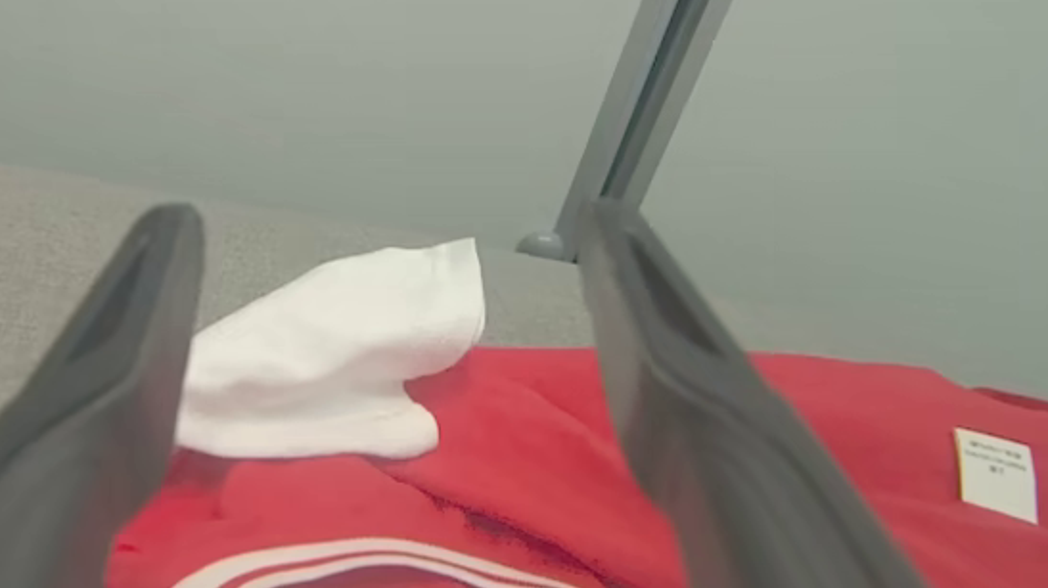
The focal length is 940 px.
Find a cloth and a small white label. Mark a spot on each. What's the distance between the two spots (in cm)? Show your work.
Cloth: pixel (299, 366), depth ≈ 28.1 cm
Small white label: pixel (997, 462), depth ≈ 31.9 cm
Gap across the image ≈ 23.8 cm
Depth gap = 31.9 − 28.1 = 3.8 cm
Total distance = √(gap across the image² + depth gap²) = √(23.8² + 3.8²) = 24.1 cm
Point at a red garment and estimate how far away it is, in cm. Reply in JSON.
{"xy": [460, 577], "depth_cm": 25.5}
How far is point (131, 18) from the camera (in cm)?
67.9
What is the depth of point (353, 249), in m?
0.450
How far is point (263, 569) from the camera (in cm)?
23.5
